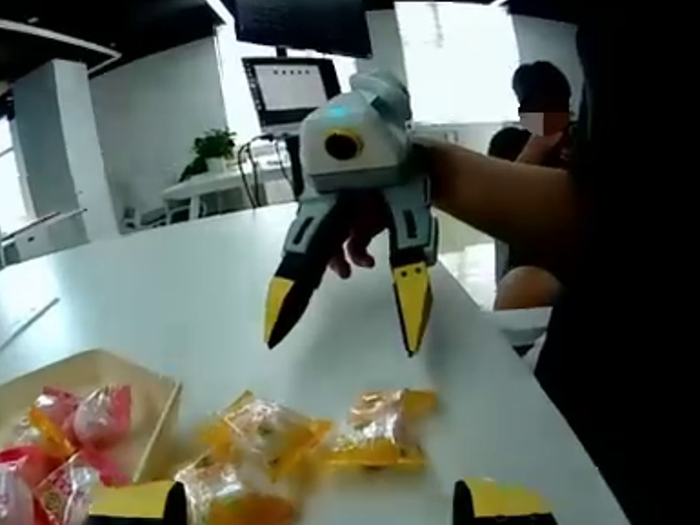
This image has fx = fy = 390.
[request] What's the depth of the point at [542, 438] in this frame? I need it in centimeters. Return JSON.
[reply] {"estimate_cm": 16.6}
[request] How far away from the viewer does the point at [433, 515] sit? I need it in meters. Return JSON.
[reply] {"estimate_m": 0.136}
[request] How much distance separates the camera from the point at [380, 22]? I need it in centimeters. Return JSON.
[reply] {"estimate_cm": 380.5}
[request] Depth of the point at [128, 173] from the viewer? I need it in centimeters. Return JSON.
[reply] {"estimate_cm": 378.0}
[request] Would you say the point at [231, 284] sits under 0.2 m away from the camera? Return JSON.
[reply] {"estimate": false}
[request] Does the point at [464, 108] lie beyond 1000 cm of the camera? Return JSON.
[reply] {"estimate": false}
